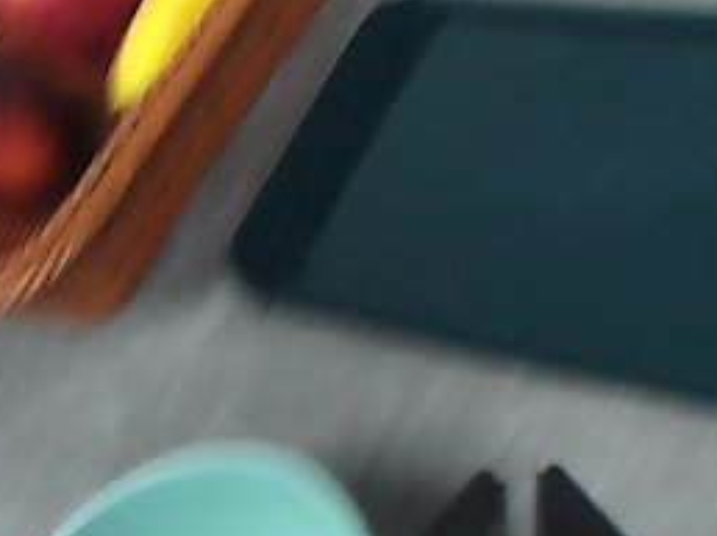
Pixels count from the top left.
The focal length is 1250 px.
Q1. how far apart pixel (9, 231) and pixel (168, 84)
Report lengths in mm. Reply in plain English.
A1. Pixel (9, 231) and pixel (168, 84) are 121 mm apart.

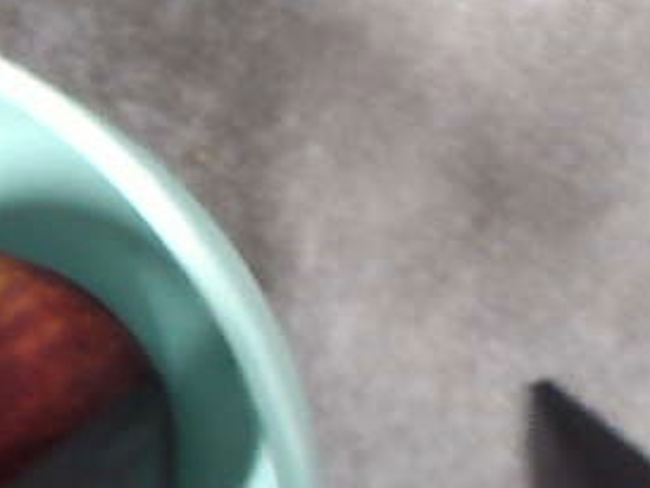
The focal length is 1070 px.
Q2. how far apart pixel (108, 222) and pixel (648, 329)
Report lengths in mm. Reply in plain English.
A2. Pixel (108, 222) and pixel (648, 329) are 75 mm apart.

